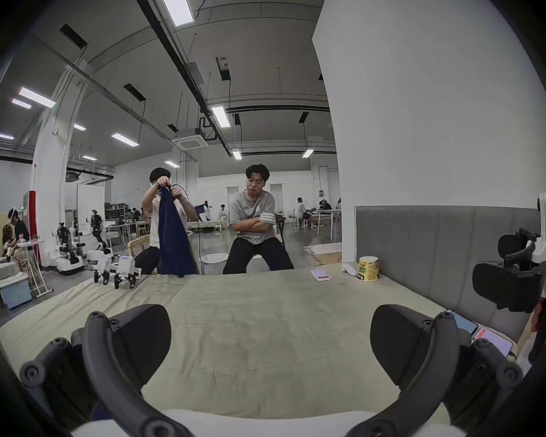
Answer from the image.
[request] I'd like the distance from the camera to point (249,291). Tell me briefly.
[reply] Point (249,291) has a depth from the camera of 79.6 centimeters.
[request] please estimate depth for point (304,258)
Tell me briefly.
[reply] Seen from the camera, point (304,258) lies at a depth of 322.1 centimeters.
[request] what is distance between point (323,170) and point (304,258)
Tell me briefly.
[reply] The estimated distance from point (304,258) to point (323,170) is 627.8 centimeters.
